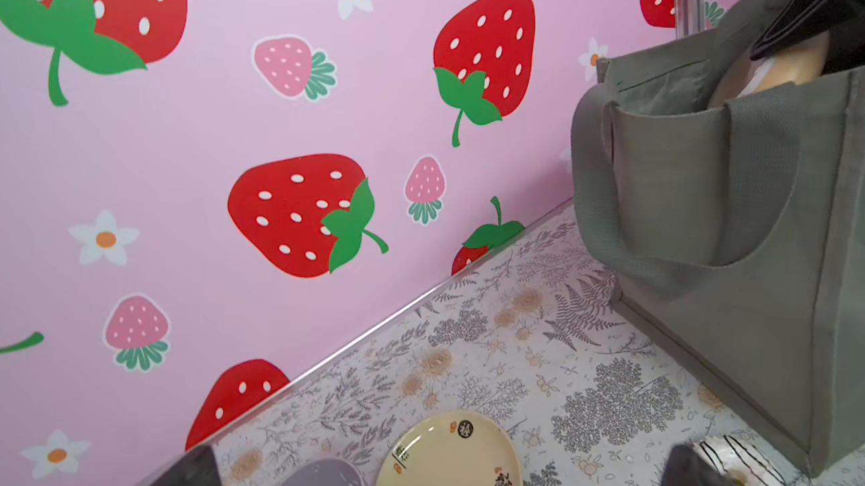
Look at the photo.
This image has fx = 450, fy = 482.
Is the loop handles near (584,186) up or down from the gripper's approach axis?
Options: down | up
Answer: down
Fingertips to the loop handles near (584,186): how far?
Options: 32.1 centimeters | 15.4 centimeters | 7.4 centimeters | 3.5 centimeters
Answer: 32.1 centimeters
